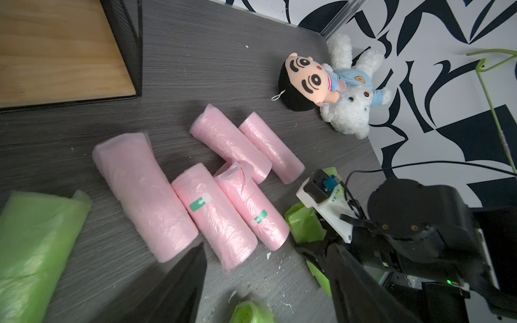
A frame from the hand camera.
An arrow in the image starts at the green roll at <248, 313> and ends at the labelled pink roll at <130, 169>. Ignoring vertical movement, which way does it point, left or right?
Left
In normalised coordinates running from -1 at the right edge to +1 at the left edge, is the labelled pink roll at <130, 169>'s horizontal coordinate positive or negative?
Positive
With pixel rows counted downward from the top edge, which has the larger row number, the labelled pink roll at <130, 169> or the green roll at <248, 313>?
The green roll
